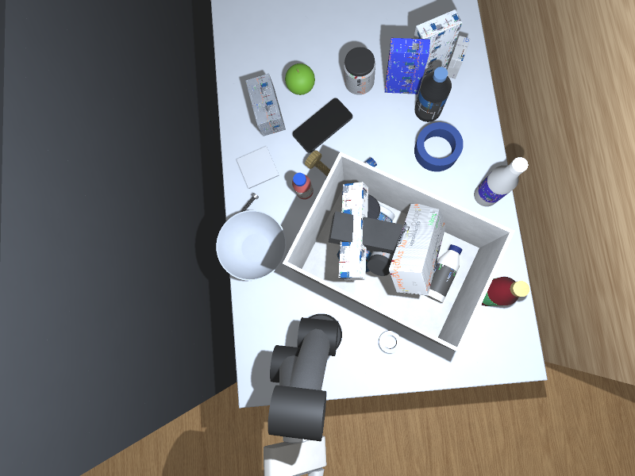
Query: At what distance from the camera does the bolt at (317, 163) appear in cm? Digits only.
Result: 111.7
Query: How much more distant from the viewpoint is the spot at (406, 33) than the spot at (38, 389) in cm? Digits only.
Result: 55.4
Query: Has the box at (355, 247) got more than 70 centimeters of space between it and the camera? Answer yes or no.
Result: Yes
Query: More than 62 centimeters between the camera and the spot at (409, 292)? Answer yes or no.
Result: Yes
